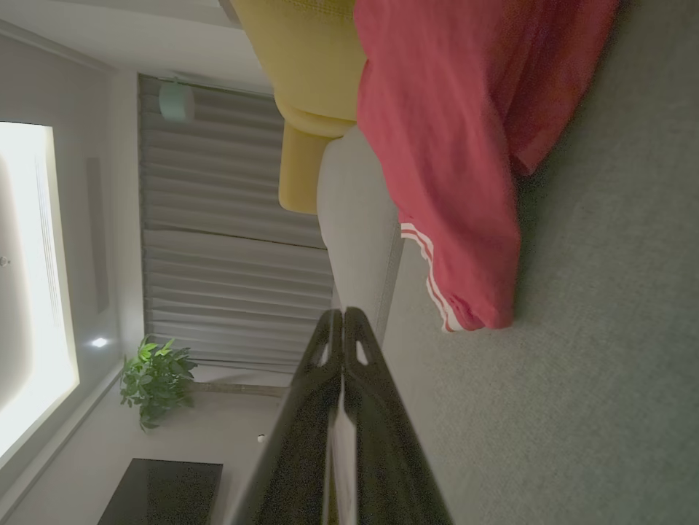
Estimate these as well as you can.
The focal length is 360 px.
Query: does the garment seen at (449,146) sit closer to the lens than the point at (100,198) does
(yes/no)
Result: yes
